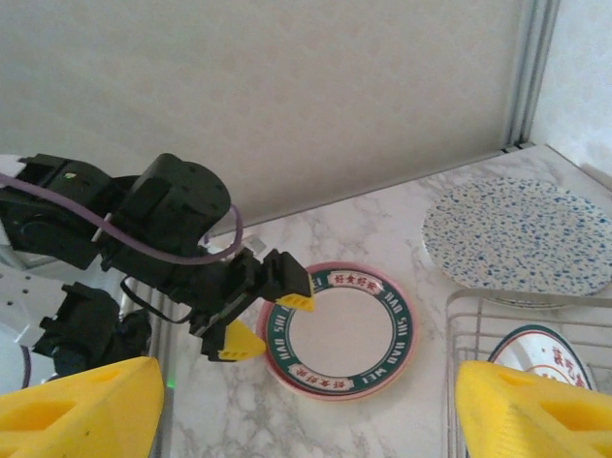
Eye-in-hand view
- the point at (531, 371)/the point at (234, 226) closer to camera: The point at (531, 371).
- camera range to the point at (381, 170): 779 mm.
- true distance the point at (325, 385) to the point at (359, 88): 484 mm.
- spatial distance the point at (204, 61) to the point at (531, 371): 572 mm.
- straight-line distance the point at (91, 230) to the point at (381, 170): 587 mm.
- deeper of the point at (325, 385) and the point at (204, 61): The point at (204, 61).
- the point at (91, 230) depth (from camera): 307 mm.
